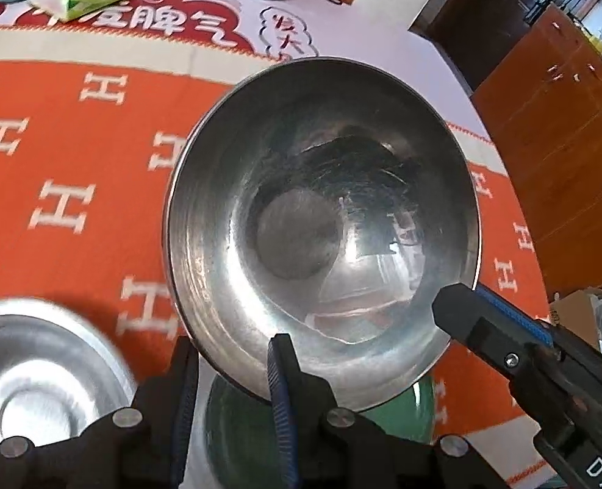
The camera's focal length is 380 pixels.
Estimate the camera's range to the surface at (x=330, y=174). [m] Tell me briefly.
In camera coordinates, the surface at (x=330, y=174) has a depth of 0.157 m.
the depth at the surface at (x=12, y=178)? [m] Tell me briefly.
The surface at (x=12, y=178) is at a depth of 0.243 m.
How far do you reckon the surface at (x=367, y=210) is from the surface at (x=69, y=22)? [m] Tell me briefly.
The distance from the surface at (x=367, y=210) to the surface at (x=69, y=22) is 0.457 m.
